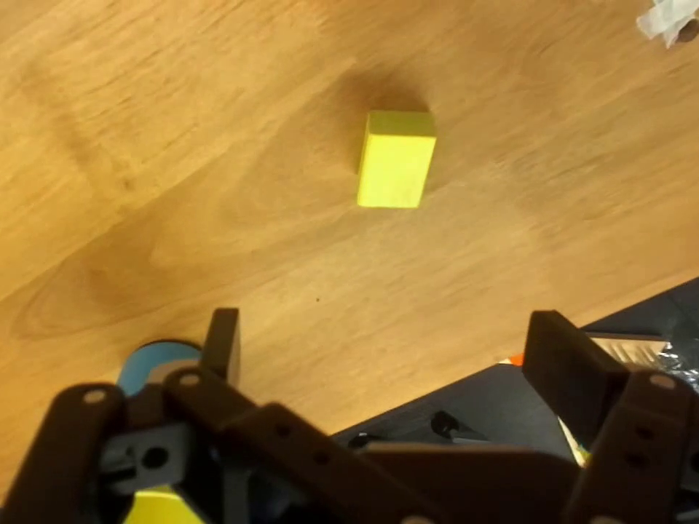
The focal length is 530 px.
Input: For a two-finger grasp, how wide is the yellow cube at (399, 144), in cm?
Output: 2.9 centimeters
